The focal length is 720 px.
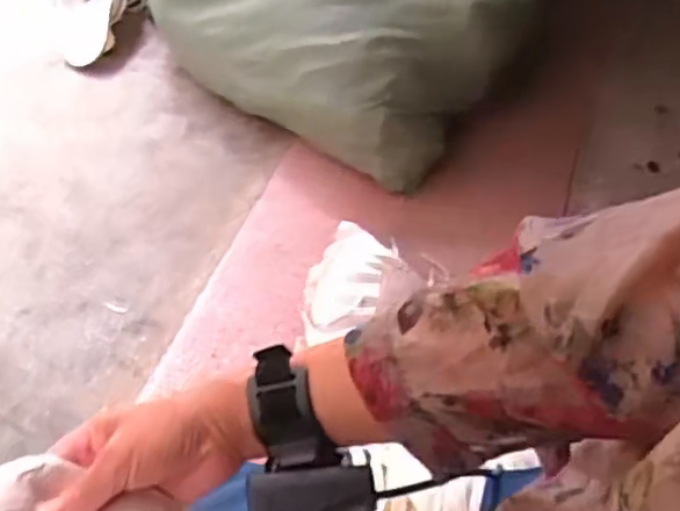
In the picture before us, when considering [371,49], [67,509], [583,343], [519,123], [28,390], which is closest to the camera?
[583,343]

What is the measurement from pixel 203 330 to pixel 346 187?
0.385m

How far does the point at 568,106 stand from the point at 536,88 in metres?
0.107

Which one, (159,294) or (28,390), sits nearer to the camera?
(28,390)

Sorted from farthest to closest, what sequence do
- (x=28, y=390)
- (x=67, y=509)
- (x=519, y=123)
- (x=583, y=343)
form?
1. (x=519, y=123)
2. (x=28, y=390)
3. (x=67, y=509)
4. (x=583, y=343)

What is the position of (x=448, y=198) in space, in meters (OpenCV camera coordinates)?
(0.221, -0.120, 1.500)

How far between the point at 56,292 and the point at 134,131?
0.409 meters

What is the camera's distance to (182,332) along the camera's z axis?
3.522 ft

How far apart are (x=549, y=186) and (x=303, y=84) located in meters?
0.674

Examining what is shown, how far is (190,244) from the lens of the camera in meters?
1.265

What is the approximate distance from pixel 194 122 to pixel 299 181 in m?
0.341

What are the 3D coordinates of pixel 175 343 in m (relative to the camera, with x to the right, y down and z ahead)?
(-0.246, 0.130, 1.063)

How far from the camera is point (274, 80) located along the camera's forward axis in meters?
1.230

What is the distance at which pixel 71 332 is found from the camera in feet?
3.585

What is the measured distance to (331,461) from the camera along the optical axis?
397 mm

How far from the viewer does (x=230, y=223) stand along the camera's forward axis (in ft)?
4.260

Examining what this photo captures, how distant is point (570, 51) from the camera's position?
1.517 m

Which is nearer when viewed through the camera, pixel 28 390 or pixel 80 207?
pixel 28 390

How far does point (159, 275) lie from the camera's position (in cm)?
119.7

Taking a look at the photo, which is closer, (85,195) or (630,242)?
(630,242)

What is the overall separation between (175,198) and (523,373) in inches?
40.44

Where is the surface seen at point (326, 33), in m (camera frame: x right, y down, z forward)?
(-0.023, -0.371, 1.184)

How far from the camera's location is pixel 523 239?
0.364 m
